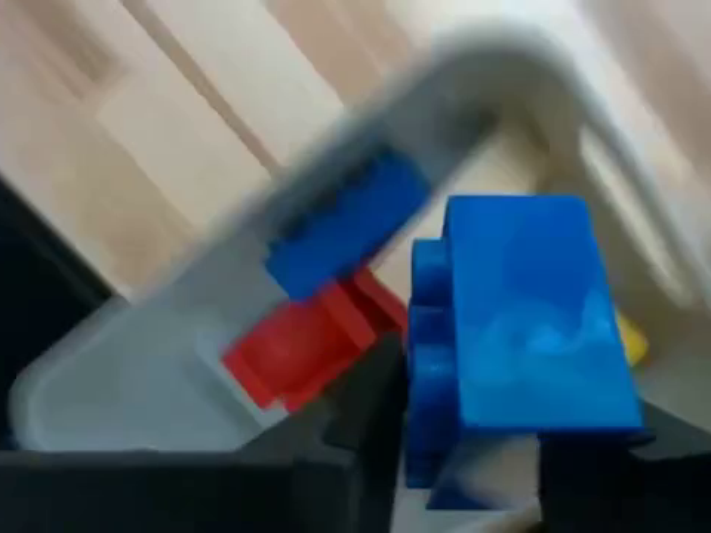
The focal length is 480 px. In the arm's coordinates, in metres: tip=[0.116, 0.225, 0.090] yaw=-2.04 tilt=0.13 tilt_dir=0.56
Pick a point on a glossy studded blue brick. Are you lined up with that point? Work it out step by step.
Glossy studded blue brick: pixel (519, 319)
Spot straight below the gripper: (463, 350)
Offset right in the picture: about 0.007 m
Offset up in the picture: about 0.025 m
Picture right, in the arm's axes = (cos(yaw), sin(yaw)) = (cos(-2.04), sin(-2.04)) = (-0.452, -0.892)
Picture up, in the arm's axes = (-sin(yaw), cos(yaw)) = (0.892, -0.452)
Move = offset right * picture right + offset up * picture up = 0.007 * (-0.452, -0.892) + 0.025 * (0.892, -0.452) = (0.019, -0.018) m
New position = tip + move = (0.116, 0.225) + (0.019, -0.018) = (0.135, 0.207) m
Distance to move = sqrt(0.019^2 + (-0.018)^2) = 0.026 m
Lined up (within 0.02 m)? 0.026 >= 0.02, so no
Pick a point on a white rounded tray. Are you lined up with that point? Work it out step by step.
White rounded tray: pixel (674, 282)
Spot straight below the gripper: (463, 350)
Offset right in the picture: about 0.087 m
Offset up in the picture: about -0.014 m (as if seen from straight overhead; perspective puts the point's pixel above the landing spot)
Picture right, in the arm's axes = (cos(yaw), sin(yaw)) = (cos(-2.04), sin(-2.04)) = (-0.452, -0.892)
Picture up, in the arm's axes = (-sin(yaw), cos(yaw)) = (0.892, -0.452)
Move = offset right * picture right + offset up * picture up = 0.087 * (-0.452, -0.892) + (-0.014) * (0.892, -0.452) = (-0.052, -0.071) m
New position = tip + move = (0.116, 0.225) + (-0.052, -0.071) = (0.064, 0.154) m
Distance to move = sqrt((-0.052)^2 + (-0.071)^2) = 0.088 m
Lined up (within 0.02 m)? 0.088 >= 0.02, so no
